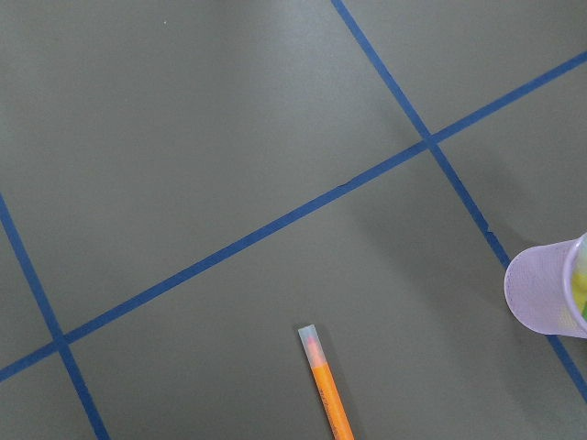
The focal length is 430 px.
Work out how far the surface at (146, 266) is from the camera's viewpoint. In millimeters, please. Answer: Its depth is about 404 millimeters.
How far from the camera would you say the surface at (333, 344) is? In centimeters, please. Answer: That's 39.2 centimeters.
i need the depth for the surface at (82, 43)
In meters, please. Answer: It's about 0.442 meters away.
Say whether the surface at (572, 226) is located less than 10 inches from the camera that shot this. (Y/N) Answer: N
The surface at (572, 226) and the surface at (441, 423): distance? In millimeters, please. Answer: roughly 226 millimeters
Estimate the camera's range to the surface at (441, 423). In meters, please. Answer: I'd estimate 0.381 meters.
